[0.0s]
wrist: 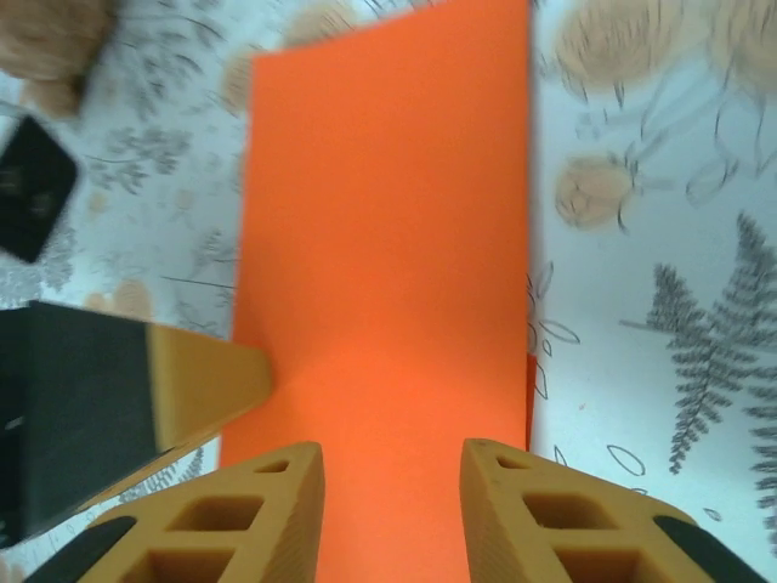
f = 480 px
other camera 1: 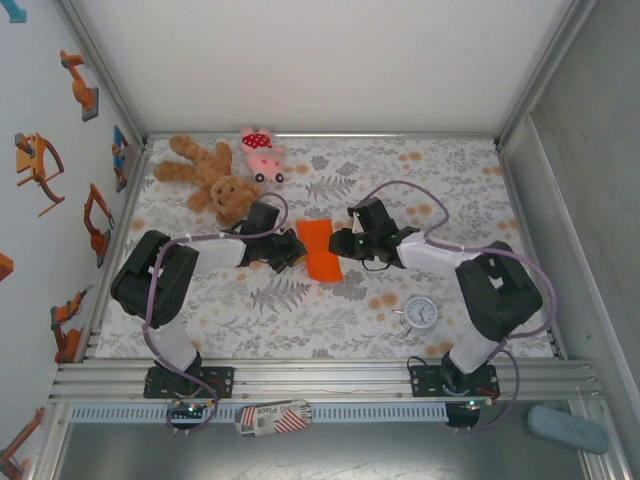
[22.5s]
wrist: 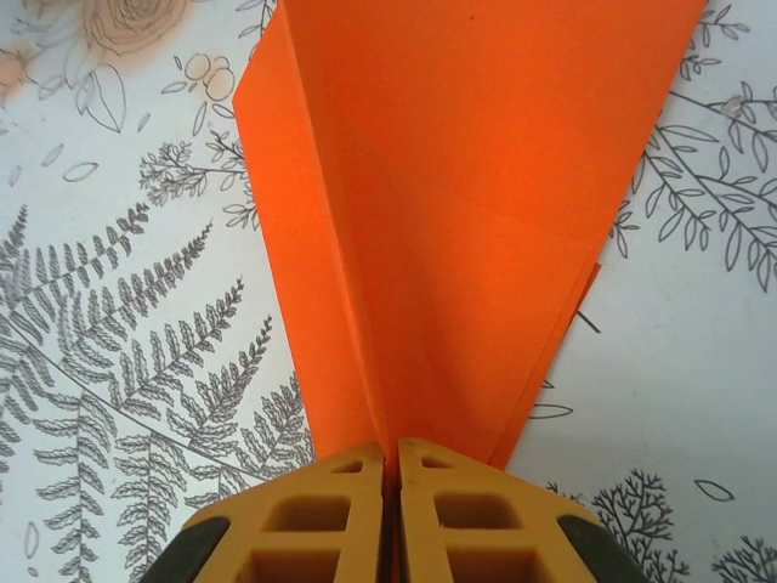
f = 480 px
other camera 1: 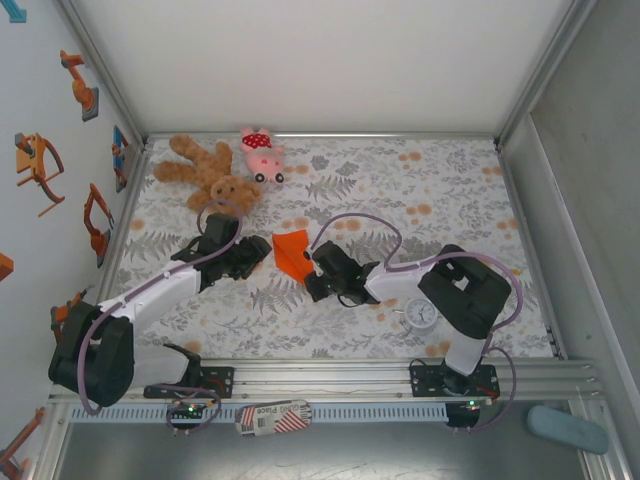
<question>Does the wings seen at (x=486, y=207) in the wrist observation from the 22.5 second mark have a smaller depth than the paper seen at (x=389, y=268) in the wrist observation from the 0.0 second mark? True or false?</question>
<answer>True.</answer>
